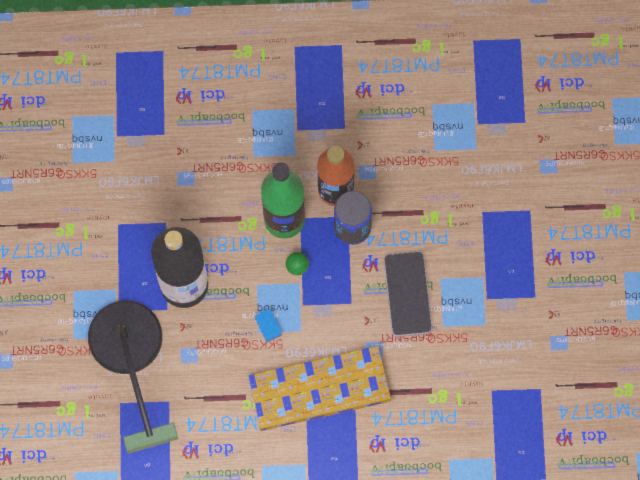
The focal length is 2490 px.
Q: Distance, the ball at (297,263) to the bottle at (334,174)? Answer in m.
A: 0.19 m.
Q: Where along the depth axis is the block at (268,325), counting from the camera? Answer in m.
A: 4.51 m.
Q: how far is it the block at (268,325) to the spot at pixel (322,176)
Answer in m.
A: 0.29 m.
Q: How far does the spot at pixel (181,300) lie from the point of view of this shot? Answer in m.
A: 4.49 m.
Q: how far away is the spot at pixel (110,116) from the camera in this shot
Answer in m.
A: 4.64 m.
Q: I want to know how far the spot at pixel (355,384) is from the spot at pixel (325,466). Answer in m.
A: 0.16 m.
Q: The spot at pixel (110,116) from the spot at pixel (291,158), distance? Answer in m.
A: 0.35 m.
